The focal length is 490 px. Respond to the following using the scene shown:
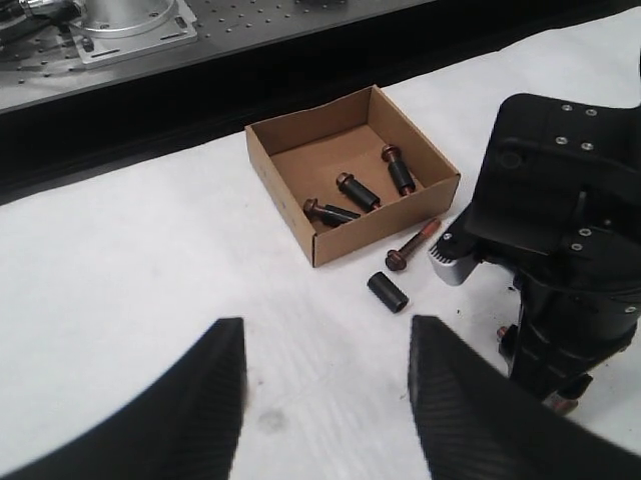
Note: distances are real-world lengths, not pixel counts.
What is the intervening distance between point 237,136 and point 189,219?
0.122 metres

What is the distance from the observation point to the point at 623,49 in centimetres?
65.4

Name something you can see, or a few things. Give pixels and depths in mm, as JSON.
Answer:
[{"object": "box", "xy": [381, 224], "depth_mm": 437}]

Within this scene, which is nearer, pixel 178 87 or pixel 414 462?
pixel 414 462

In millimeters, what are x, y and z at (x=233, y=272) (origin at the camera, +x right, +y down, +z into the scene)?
(-77, 48, 435)

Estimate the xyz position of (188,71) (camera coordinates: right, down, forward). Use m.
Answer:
(-0.144, -0.160, 0.539)

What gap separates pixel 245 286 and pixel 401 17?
40.1 centimetres

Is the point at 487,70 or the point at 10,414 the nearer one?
the point at 10,414

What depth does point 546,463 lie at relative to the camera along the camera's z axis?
0.062m

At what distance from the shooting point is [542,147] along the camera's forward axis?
0.685 feet

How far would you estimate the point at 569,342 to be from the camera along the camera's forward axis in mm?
272

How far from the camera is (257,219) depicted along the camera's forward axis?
1.549 ft

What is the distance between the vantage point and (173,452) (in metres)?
0.067

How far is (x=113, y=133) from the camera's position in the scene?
552 mm

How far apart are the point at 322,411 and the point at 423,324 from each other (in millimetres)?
278

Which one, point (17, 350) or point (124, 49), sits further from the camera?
point (124, 49)

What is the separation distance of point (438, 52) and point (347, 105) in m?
0.225

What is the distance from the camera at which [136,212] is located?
47.7cm
